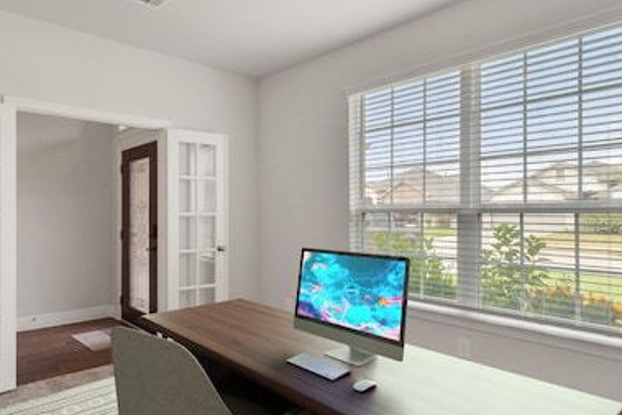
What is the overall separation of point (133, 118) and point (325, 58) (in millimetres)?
1854

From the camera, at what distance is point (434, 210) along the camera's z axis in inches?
131

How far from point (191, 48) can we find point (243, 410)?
3098mm

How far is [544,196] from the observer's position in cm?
287

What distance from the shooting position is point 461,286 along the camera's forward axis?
3205 millimetres

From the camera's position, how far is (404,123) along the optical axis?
11.5 ft

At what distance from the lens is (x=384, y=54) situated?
11.8ft

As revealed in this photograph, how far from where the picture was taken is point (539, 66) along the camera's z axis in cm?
291

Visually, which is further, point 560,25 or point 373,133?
point 373,133

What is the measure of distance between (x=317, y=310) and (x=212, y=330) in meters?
0.52

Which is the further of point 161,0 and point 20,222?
point 20,222

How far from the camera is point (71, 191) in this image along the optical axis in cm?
460

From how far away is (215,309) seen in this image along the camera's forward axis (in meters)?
2.27

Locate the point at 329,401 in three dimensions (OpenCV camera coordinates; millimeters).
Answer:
(37, 573, 1288)

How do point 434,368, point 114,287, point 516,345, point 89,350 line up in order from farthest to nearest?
point 114,287 > point 89,350 > point 516,345 > point 434,368

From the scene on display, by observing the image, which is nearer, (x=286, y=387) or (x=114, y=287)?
(x=286, y=387)

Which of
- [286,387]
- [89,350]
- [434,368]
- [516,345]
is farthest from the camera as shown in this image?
[89,350]

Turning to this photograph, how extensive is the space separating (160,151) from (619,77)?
3267mm

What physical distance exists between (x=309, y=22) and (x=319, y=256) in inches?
88.4

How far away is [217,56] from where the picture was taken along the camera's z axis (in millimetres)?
3887

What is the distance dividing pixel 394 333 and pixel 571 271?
178 cm

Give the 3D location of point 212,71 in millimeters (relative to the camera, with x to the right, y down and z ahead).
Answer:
(-1037, -1396, 4181)

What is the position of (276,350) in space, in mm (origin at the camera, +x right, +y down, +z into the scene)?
(-155, 571, 1693)
